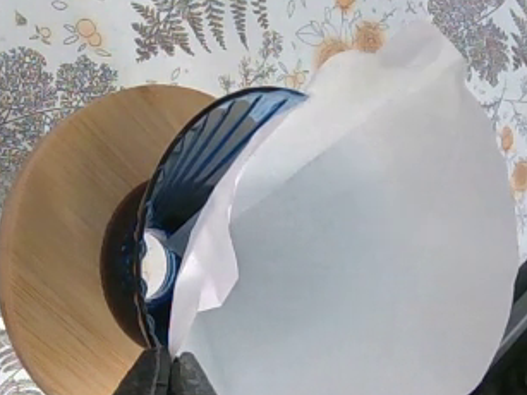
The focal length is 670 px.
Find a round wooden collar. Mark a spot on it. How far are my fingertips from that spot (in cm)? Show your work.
Where the fingertips would meet: pixel (167, 366), depth ≈ 14.9 cm
Round wooden collar: pixel (102, 151), depth ≈ 20.9 cm
Forward = object depth - fingertip depth = 20.9 - 14.9 = 6.0 cm
Right of the fingertips ≈ -2.1 cm
Down from the fingertips ≈ -5.9 cm
Total distance = √(forward² + right² + down²) = √(6.0² + (-2.1)² + (-5.9)²) = 8.7 cm
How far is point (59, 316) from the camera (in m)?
0.202
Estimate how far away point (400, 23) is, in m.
0.508
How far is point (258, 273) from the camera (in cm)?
18.9
